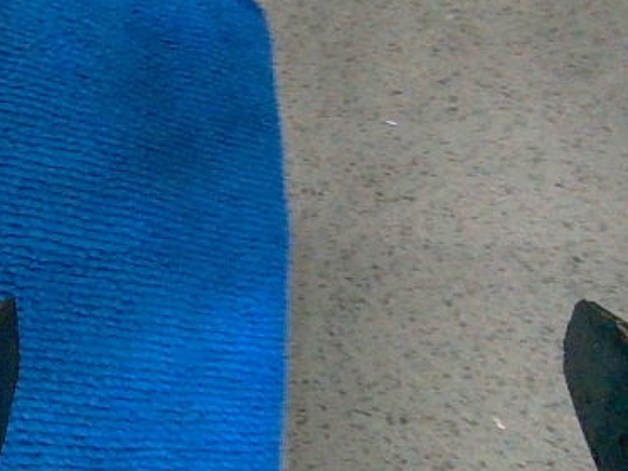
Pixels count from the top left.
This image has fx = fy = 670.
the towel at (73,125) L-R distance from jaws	4.5 cm to the left
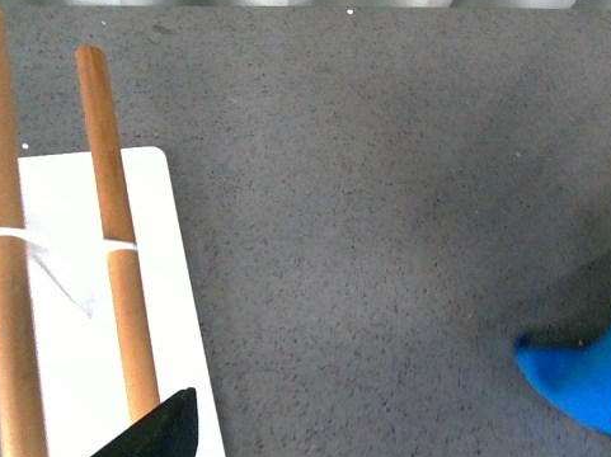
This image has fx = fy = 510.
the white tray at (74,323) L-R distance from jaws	19.3 cm to the left
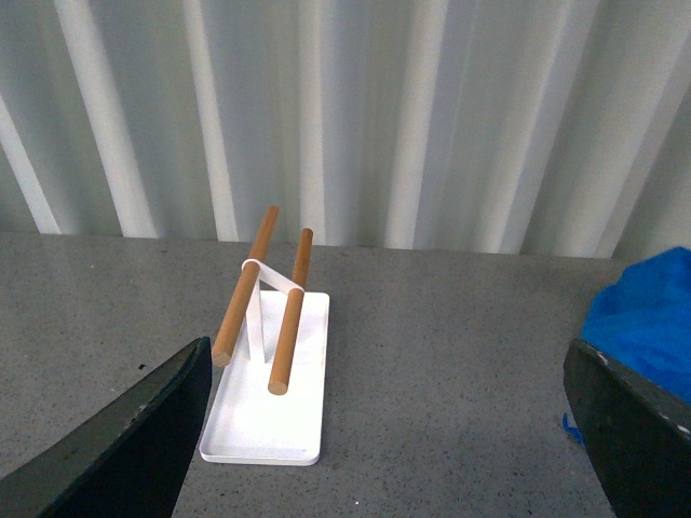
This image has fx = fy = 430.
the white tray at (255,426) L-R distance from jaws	9.5 cm to the left
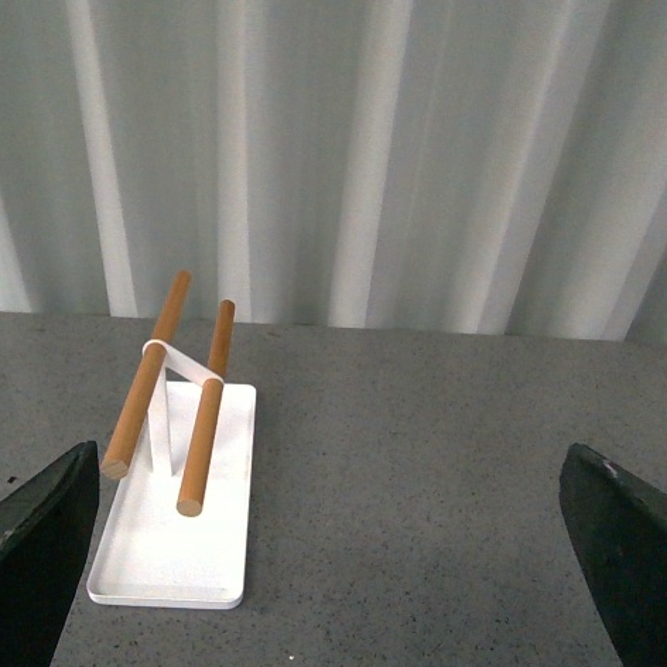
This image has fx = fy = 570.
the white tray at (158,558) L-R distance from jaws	9.3 cm to the left
